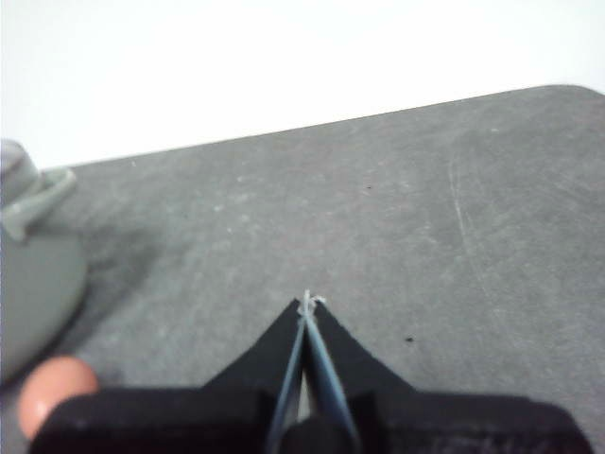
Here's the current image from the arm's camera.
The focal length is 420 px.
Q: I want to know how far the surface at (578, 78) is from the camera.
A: ~69.5 centimetres
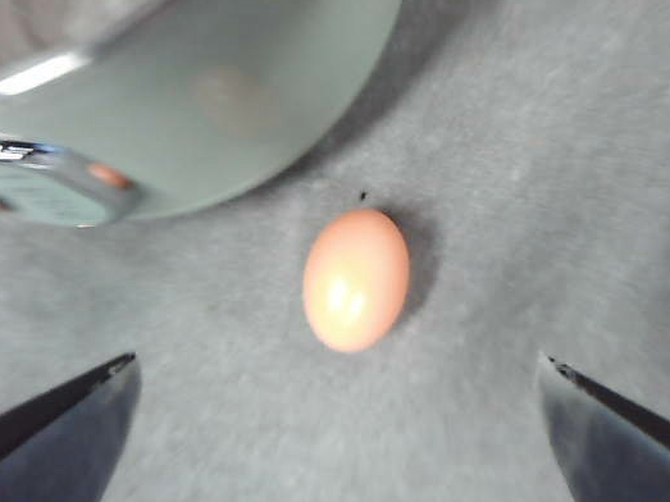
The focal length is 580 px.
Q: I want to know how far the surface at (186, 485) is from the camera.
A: ~26.1 centimetres
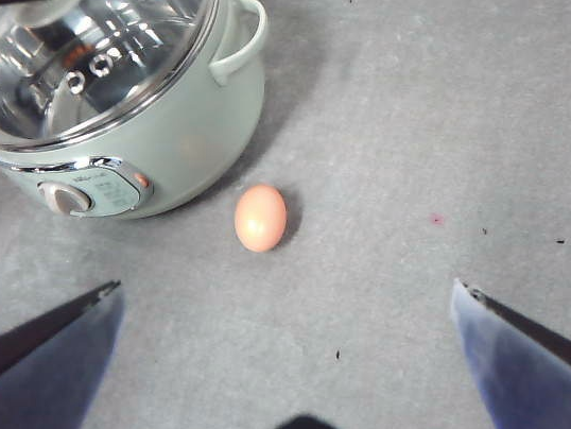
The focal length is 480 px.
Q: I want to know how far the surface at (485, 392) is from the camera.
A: ~11.7 centimetres
